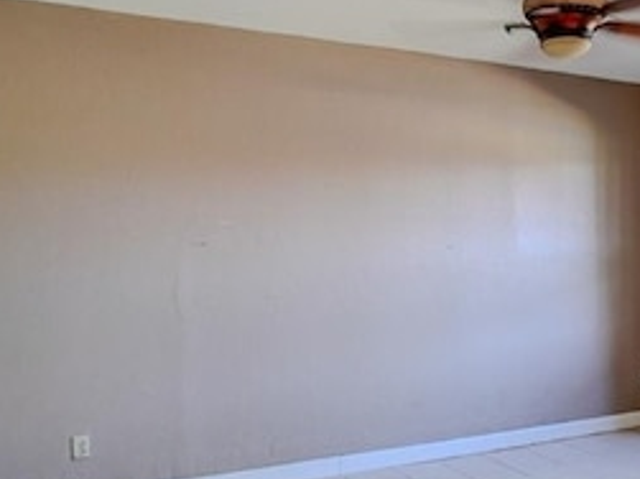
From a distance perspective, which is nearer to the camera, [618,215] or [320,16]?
[320,16]

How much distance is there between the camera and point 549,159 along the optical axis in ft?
17.2

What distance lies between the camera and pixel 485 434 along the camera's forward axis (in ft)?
16.6

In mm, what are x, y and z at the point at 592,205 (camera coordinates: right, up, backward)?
(2026, 257, -5361)

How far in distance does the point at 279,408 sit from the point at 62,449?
1103mm

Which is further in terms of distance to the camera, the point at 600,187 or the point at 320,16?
the point at 600,187

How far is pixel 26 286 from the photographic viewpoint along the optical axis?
4.32 m

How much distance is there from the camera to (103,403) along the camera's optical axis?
14.5 feet

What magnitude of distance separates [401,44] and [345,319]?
176cm

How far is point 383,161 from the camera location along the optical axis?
4.87 metres

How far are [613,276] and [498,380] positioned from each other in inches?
48.6

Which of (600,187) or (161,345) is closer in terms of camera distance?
(161,345)

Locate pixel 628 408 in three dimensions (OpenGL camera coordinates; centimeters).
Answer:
(234, -130, -545)

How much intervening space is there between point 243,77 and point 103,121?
2.56 feet

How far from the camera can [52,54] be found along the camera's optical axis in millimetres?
4341

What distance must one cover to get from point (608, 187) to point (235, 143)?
2730mm

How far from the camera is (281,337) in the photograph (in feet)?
15.4

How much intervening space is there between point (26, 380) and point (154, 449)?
2.39 feet

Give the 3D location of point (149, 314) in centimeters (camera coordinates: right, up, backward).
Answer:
(-87, -40, -448)

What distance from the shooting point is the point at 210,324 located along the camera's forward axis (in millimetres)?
4569

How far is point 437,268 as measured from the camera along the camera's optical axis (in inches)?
196
